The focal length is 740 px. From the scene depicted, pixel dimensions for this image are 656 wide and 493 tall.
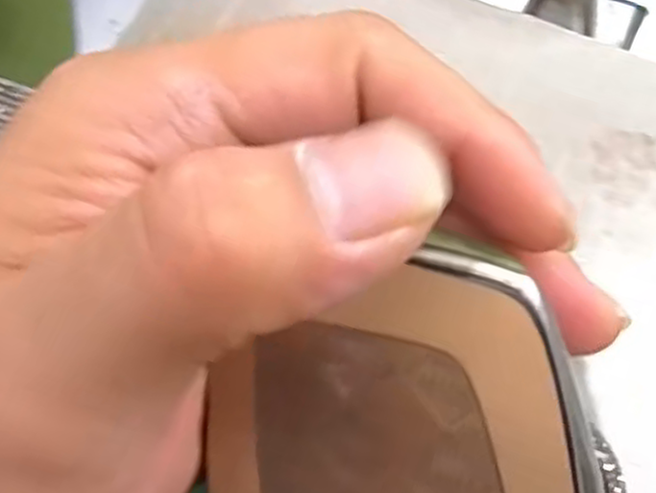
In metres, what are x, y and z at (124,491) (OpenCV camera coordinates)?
(-0.026, 0.032, 0.102)

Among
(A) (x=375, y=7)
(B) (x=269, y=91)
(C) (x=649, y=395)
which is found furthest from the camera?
(A) (x=375, y=7)

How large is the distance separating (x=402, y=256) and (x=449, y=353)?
2.9 centimetres

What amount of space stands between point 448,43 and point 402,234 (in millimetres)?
315

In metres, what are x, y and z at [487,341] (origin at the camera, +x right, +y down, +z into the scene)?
(0.025, 0.015, 0.114)

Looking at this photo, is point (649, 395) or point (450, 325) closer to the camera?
point (450, 325)

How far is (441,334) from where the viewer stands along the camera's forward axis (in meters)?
0.12

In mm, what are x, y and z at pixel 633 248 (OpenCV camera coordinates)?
(151, 1, 348)

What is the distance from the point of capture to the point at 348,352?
0.413 feet

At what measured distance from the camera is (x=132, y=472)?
101 mm

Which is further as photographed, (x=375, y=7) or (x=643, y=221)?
(x=375, y=7)

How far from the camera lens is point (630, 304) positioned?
0.34m

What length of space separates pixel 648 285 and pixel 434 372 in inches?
10.34

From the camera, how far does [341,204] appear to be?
0.294ft

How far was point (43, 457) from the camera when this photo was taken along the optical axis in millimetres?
92

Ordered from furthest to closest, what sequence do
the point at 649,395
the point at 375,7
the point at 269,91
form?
1. the point at 375,7
2. the point at 649,395
3. the point at 269,91

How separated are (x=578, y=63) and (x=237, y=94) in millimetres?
313

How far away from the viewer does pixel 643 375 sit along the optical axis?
33.6cm

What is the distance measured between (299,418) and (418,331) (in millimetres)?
34

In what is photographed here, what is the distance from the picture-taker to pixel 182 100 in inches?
4.40

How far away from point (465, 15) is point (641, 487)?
255mm

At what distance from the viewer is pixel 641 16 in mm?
448
